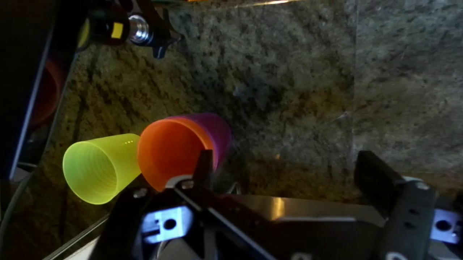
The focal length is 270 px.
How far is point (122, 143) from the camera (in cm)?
32.6
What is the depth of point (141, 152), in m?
0.26
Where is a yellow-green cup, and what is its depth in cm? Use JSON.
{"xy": [100, 164], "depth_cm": 35.3}
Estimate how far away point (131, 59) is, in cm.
35.2
